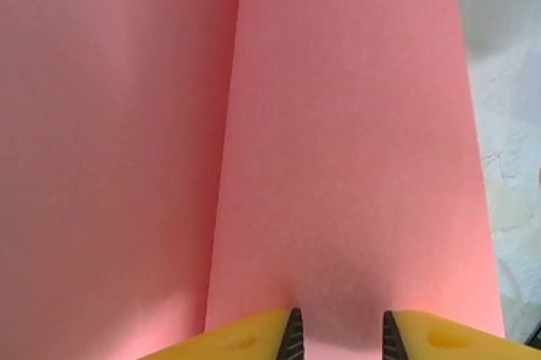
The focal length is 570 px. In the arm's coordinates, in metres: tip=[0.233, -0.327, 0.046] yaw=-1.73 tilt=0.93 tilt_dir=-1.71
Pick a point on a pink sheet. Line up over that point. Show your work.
Pink sheet: at (56, 95)
Going straight down, the gripper lands at: (298, 315)
Gap right in the image ≈ -0.023 m
Gap up in the image ≈ 0.044 m
Image right, in the arm's axes = (cos(yaw), sin(yaw)) = (cos(-1.73), sin(-1.73)) = (-0.159, -0.987)
Image up, in the arm's axes = (-sin(yaw), cos(yaw)) = (0.987, -0.159)
Move = gap right * image right + gap up * image up = -0.023 * (-0.159, -0.987) + 0.044 * (0.987, -0.159) = (0.047, 0.016) m
Target = tip + move = (0.233, -0.327) + (0.047, 0.016) = (0.280, -0.311) m
Distance to move = sqrt(0.047^2 + 0.016^2) = 0.050 m
Lined up to begin with (within 0.02 m)? 0.050 >= 0.02, so no
